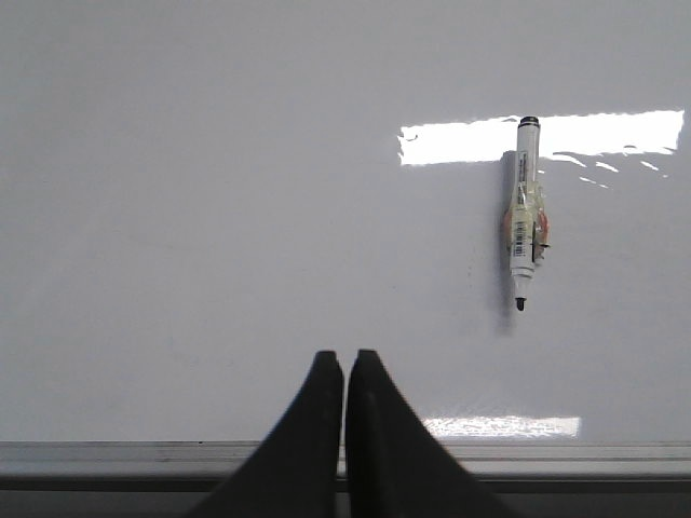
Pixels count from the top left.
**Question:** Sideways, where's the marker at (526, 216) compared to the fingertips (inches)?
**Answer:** Maybe 5 in to the right.

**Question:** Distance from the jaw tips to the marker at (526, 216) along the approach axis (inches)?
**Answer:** 9 in in the pointing direction.

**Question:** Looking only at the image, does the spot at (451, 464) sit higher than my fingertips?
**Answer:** No.

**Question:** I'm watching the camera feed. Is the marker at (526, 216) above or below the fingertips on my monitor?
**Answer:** In the camera image, the marker at (526, 216) is above the fingertips.

